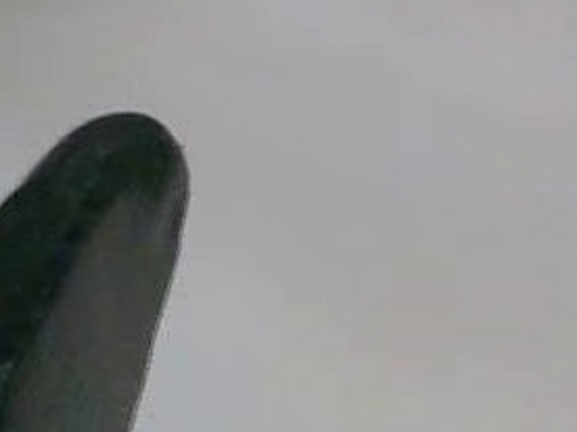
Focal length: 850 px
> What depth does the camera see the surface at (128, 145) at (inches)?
3.7 in
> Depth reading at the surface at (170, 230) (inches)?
4.0 in
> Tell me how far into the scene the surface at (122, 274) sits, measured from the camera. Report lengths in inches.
3.3 in
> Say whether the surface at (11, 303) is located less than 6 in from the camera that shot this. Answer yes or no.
Yes
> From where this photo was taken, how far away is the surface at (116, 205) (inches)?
3.3 in
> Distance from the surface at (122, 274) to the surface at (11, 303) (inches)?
0.7 in
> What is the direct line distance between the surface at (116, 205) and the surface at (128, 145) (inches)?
0.5 in
